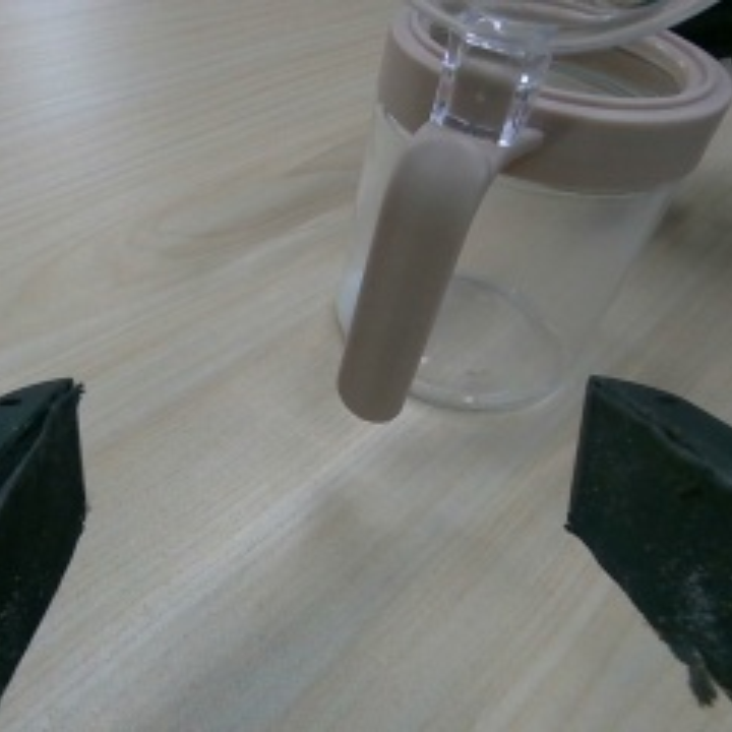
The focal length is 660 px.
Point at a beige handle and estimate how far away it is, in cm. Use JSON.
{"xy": [446, 172], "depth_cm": 12.4}
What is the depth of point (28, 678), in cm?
13.6
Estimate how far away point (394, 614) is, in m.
0.153
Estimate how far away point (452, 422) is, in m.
0.196
